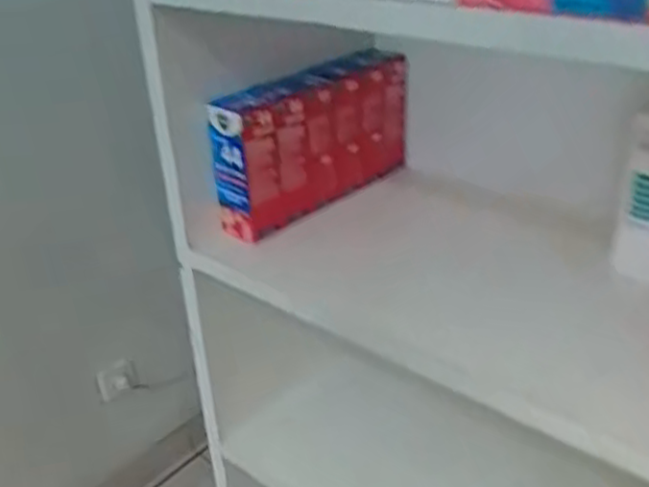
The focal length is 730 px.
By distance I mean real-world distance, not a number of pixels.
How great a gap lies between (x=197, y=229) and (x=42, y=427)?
129.1cm

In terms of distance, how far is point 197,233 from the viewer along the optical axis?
2.047 feet

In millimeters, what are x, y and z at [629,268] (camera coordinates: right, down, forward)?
(232, 19, 556)

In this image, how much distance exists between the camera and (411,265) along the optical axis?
2.368 feet

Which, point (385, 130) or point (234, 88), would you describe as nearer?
point (234, 88)

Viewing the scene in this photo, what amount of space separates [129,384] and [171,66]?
125.1 centimetres

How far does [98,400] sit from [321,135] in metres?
1.33

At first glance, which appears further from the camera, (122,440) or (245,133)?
(122,440)

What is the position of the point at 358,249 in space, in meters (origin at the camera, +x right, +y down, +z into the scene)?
(0.032, 0.005, 0.693)

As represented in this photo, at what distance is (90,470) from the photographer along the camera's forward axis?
1732 millimetres

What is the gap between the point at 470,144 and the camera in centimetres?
67.2

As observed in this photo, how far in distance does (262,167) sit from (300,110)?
0.06 m

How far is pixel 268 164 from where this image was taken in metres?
0.60

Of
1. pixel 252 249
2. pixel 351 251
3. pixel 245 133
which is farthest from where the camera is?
pixel 351 251

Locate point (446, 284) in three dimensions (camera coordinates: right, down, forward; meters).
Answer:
(0.123, 0.042, 0.739)

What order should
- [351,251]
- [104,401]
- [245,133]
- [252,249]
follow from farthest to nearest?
[104,401], [351,251], [252,249], [245,133]

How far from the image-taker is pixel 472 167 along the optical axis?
0.69 m

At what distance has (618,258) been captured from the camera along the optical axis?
0.56 metres

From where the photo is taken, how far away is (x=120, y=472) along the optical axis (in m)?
1.75

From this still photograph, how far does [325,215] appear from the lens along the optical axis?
2.187 feet

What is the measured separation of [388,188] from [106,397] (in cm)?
125.9

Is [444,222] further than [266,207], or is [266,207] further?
[444,222]

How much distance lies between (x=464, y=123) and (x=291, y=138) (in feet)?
0.53
